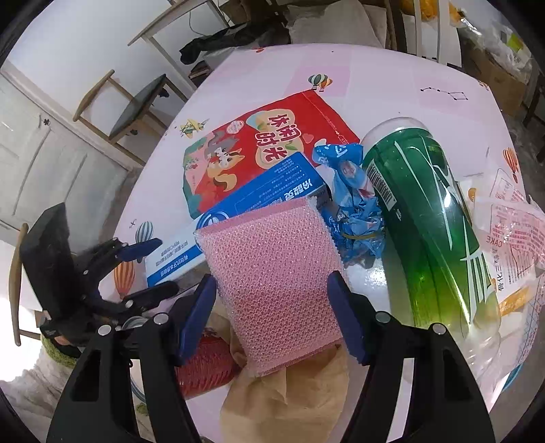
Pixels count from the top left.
Depth check: which is nearer the camera, the spot at pixel column 195, row 326 or the spot at pixel column 235, row 300? The spot at pixel column 195, row 326
How much farther than the spot at pixel column 128, row 303 is the spot at pixel column 174, row 186 from the camera? Approximately 14.4 centimeters
What's the z-distance of the spot at pixel column 170, row 140 from the camera? Approximately 34.5 centimeters
What's the z-distance of the spot at pixel column 133, row 148 from the camera? Approximately 103.8 centimeters
